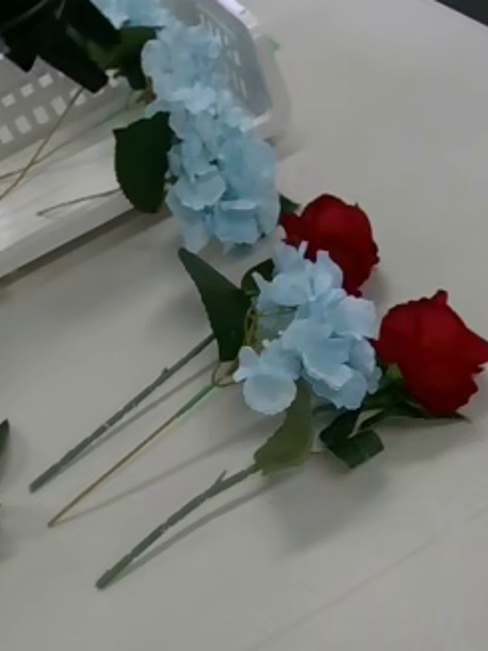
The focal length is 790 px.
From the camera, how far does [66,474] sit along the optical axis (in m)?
0.604

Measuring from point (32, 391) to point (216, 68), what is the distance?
0.383 m

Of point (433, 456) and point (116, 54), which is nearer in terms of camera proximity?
point (433, 456)

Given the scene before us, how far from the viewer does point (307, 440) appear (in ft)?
1.702

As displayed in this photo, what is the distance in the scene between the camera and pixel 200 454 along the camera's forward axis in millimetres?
579

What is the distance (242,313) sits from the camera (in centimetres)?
55.5

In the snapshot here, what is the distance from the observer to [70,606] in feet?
1.722

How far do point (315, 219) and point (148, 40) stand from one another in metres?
0.302

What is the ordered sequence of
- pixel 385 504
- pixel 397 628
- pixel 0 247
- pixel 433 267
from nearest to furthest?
pixel 397 628
pixel 385 504
pixel 433 267
pixel 0 247

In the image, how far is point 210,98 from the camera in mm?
636

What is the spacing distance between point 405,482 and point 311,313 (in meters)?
0.130

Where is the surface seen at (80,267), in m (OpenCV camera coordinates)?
(-0.163, -0.057, 0.780)

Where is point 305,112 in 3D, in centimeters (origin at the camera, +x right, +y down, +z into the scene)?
(6.5, -22.6, 84.0)

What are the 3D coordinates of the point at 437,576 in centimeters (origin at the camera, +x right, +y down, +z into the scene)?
(11.5, 15.0, 46.5)

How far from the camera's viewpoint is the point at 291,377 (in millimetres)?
493

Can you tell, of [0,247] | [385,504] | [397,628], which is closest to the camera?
[397,628]

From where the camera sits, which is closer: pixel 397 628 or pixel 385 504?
pixel 397 628

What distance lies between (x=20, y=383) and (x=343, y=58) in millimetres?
510

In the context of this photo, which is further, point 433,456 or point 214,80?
point 214,80

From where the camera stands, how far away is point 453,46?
0.839 m

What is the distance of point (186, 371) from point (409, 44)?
1.551 feet

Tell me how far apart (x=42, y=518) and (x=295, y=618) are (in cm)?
21.6

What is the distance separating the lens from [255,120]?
0.841 metres
